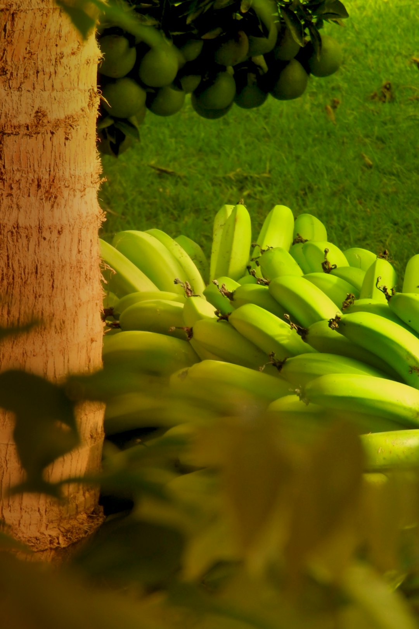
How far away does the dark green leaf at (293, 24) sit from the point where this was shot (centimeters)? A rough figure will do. 169 cm
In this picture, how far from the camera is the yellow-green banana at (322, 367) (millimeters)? 1213 mm
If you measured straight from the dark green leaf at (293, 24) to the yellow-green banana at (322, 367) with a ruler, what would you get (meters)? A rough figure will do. 0.72 m
